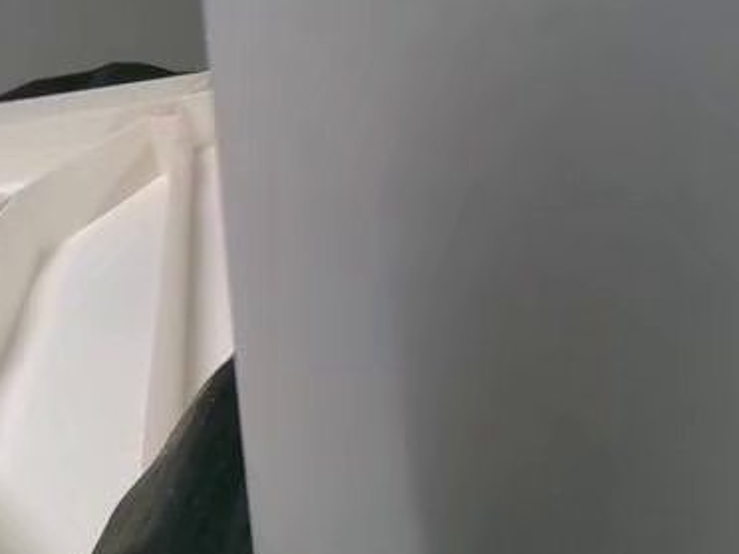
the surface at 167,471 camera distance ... 6.5 cm.
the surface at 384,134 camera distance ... 5.0 cm.
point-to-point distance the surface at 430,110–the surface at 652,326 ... 2.0 cm.
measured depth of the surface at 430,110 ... 4.8 cm.
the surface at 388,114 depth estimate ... 4.9 cm.
